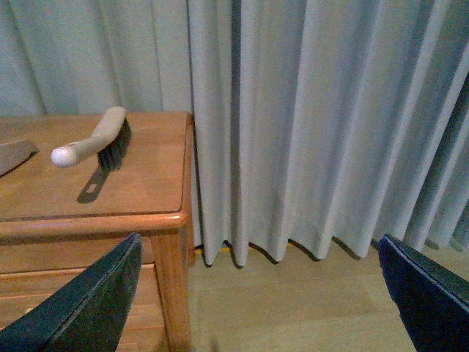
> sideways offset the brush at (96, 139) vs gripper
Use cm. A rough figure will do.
left 19
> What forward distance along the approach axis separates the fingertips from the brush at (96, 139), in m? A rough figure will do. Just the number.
0.28
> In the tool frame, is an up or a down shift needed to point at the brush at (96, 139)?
down
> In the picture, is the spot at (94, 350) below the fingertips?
yes
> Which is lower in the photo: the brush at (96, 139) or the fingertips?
the fingertips
